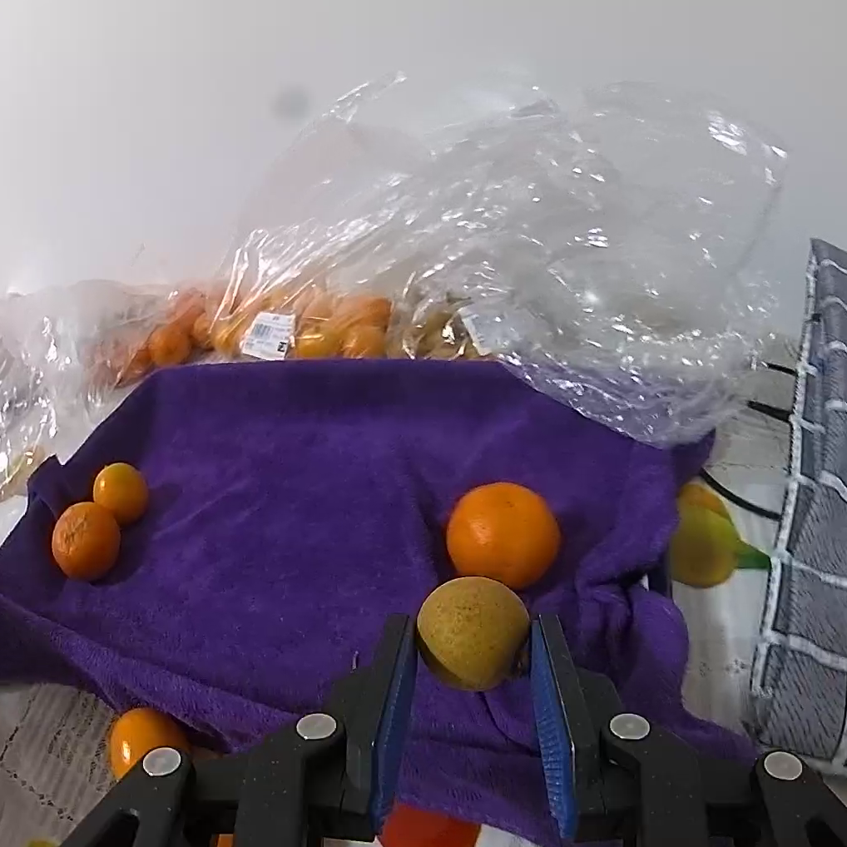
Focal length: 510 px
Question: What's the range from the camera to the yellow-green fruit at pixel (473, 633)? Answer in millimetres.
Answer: That's 117 millimetres.

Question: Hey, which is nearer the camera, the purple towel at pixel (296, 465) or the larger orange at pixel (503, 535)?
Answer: The closer one is the larger orange.

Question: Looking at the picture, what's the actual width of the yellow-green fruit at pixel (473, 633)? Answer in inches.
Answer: It measures about 1.0 inches.

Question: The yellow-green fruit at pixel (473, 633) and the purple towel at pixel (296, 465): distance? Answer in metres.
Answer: That's roughly 0.193 metres.

